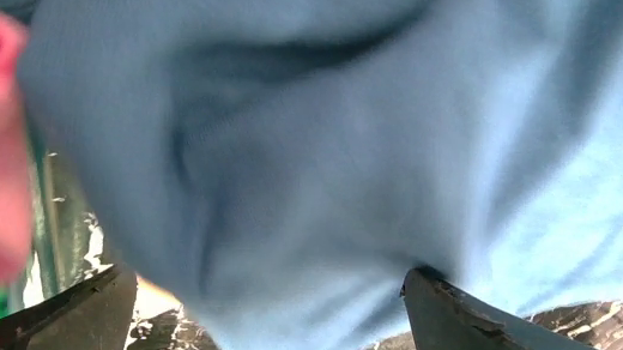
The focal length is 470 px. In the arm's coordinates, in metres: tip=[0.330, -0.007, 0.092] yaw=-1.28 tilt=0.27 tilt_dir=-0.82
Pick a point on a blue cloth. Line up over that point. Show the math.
Blue cloth: pixel (297, 114)
Where the gripper would land: (271, 275)
Offset right in the picture: about 0.005 m
Offset up in the picture: about 0.060 m
Picture right, in the arm's axes = (cos(yaw), sin(yaw)) = (cos(-1.28), sin(-1.28)) = (0.287, -0.958)
Picture up, in the arm's axes = (-sin(yaw), cos(yaw)) = (0.958, 0.287)
Move = offset right * picture right + offset up * picture up = 0.005 * (0.287, -0.958) + 0.060 * (0.958, 0.287) = (0.059, 0.012) m
New position = tip + move = (0.330, -0.007) + (0.059, 0.012) = (0.389, 0.005) m
Distance to move = sqrt(0.059^2 + 0.012^2) = 0.060 m
Lined up to begin with (within 0.02 m)? 0.060 >= 0.02, so no
